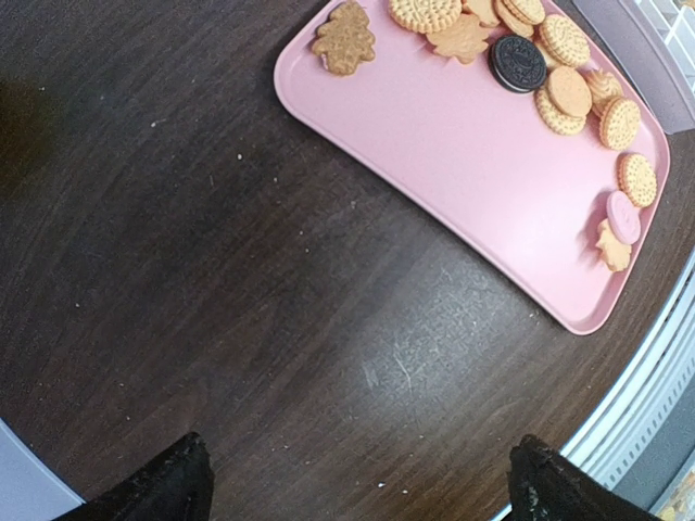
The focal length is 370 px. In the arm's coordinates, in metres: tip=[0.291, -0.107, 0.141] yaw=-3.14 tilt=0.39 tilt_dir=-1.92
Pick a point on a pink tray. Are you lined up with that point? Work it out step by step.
Pink tray: at (464, 145)
Spot straight below the gripper: (330, 342)
Error right in the image ≈ 0.087 m
Error up in the image ≈ 0.129 m
Image right, in the arm's axes = (cos(yaw), sin(yaw)) = (cos(-3.14), sin(-3.14)) = (-1.000, -0.002)
Image up, in the arm's axes = (-sin(yaw), cos(yaw)) = (0.002, -1.000)
Move = error right × image right + error up × image up = 0.087 × (-1.000, -0.002) + 0.129 × (0.002, -1.000) = (-0.087, -0.129) m
Target = tip + move = (0.291, -0.107) + (-0.087, -0.129) = (0.204, -0.236) m
Length of the move = √((-0.087)² + (-0.129)²) = 0.156 m
Lined up (within 0.02 m)? 0.156 ≥ 0.02, so no
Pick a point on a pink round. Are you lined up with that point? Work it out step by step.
Pink round: at (623, 216)
Spot straight below the gripper: (330, 342)
Error right in the image ≈ 0.230 m
Error up in the image ≈ 0.090 m
Image right, in the arm's axes = (cos(yaw), sin(yaw)) = (cos(-3.14), sin(-3.14)) = (-1.000, -0.002)
Image up, in the arm's axes = (-sin(yaw), cos(yaw)) = (0.002, -1.000)
Move = error right × image right + error up × image up = 0.230 × (-1.000, -0.002) + 0.090 × (0.002, -1.000) = (-0.230, -0.090) m
Target = tip + move = (0.291, -0.107) + (-0.230, -0.090) = (0.061, -0.197) m
Length of the move = √((-0.230)² + (-0.090)²) = 0.247 m
Lined up (within 0.02 m)? 0.247 ≥ 0.02, so no
